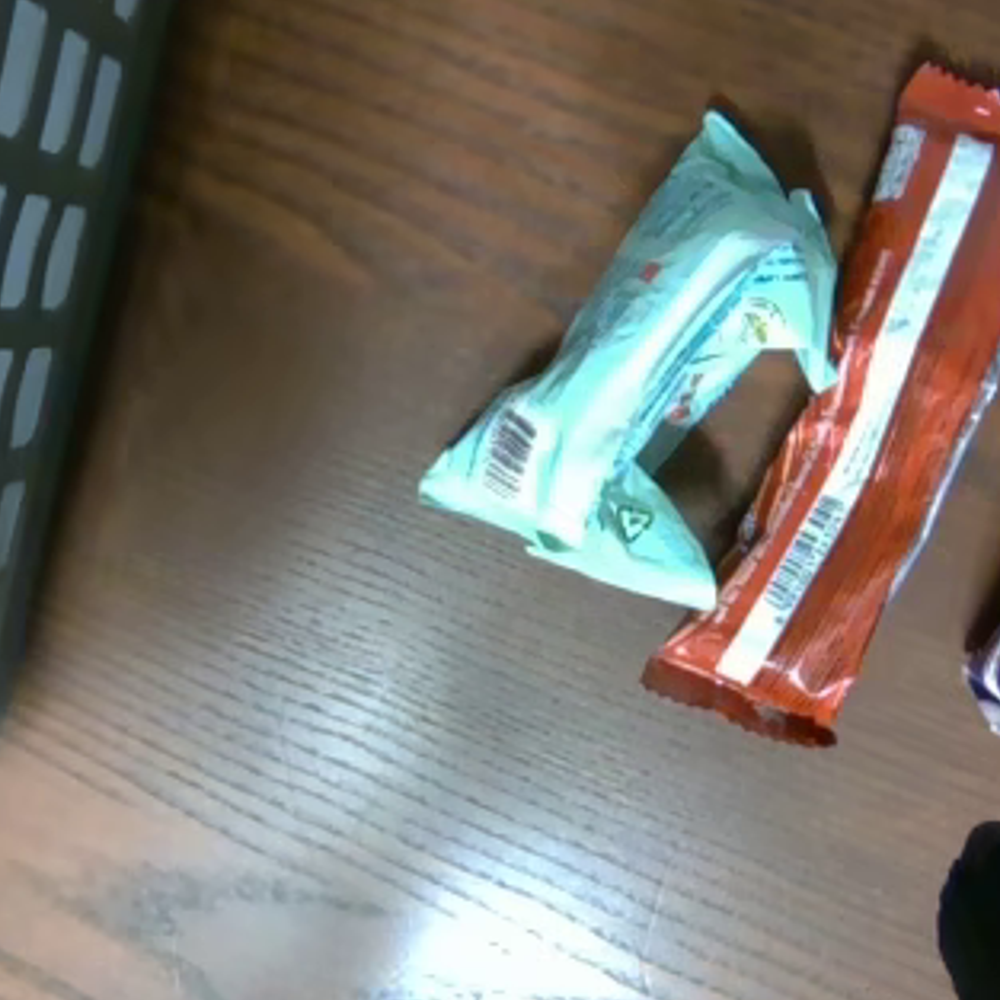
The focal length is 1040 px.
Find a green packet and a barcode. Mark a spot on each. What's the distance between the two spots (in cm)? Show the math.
Green packet: at (714, 289), depth ≈ 23.9 cm
Barcode: at (515, 432), depth ≈ 26.0 cm
Gap across the image ≈ 5.4 cm
Depth gap = 26.0 - 23.9 = 2.1 cm
Total distance = √(gap across the image² + depth gap²) = √(5.4² + 2.1²) = 5.8 cm
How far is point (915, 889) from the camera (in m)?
0.30
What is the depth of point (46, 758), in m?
0.34
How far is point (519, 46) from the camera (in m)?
0.28
